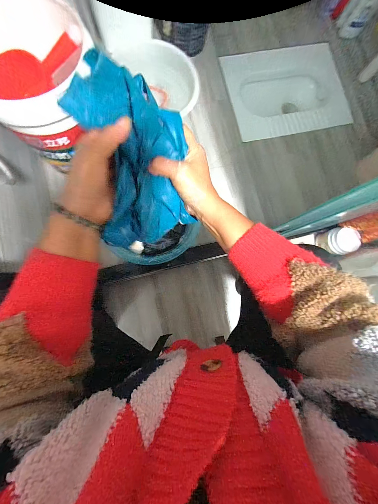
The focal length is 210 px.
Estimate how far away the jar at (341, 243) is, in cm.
77.8
